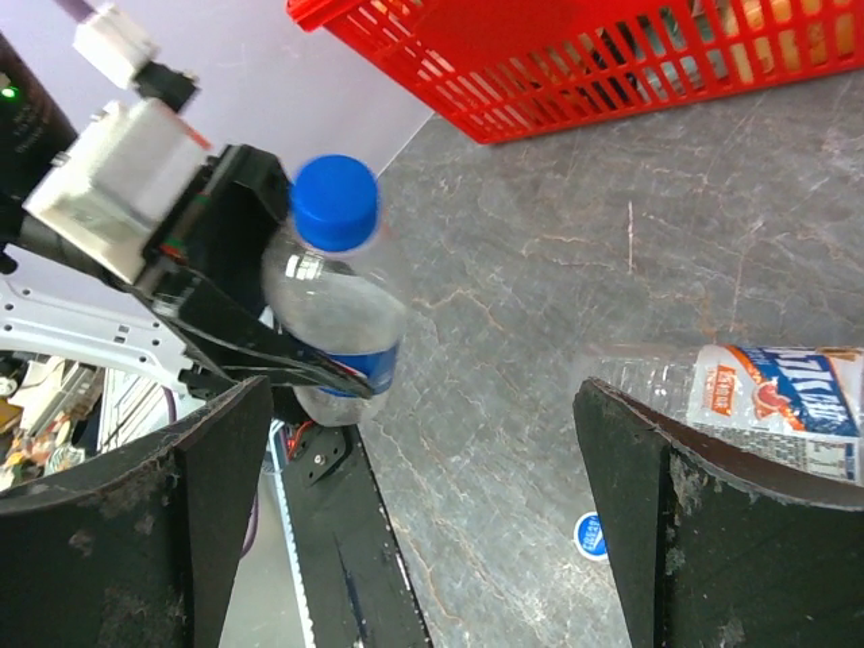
Tap the bottle at pixel column 334, row 269 on its side nearest the blue label at pixel column 802, row 377. Does it scoot left or right as the camera sees it?
left
If you were moving the blue label at pixel column 802, row 377 instead, would you move it right or left, as the camera sees it, to put it dead centre?
left
